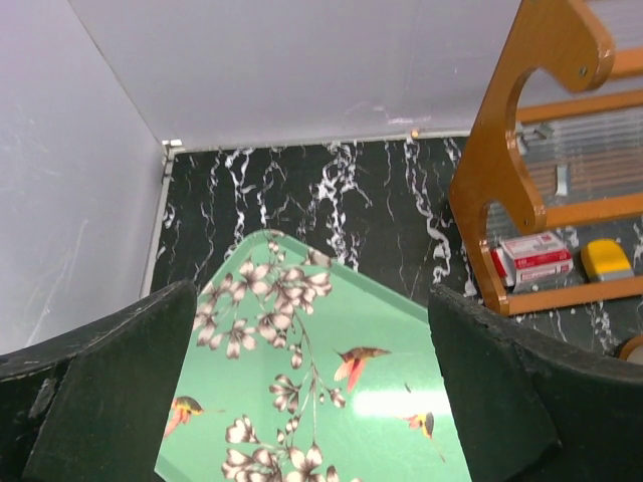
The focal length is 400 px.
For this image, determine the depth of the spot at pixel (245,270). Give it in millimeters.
526
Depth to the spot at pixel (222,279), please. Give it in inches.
20.5
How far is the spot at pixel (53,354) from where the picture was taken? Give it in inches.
3.1
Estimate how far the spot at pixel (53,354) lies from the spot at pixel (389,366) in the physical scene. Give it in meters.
0.419
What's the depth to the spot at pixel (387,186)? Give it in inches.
22.7
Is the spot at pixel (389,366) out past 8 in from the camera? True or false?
True
